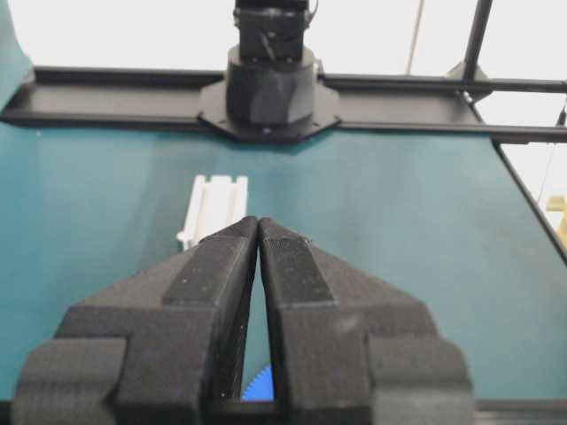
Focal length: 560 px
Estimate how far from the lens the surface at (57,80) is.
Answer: 980 mm
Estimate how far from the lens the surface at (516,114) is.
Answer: 1132 mm
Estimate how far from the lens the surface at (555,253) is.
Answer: 595 mm
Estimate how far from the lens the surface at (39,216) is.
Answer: 642 mm
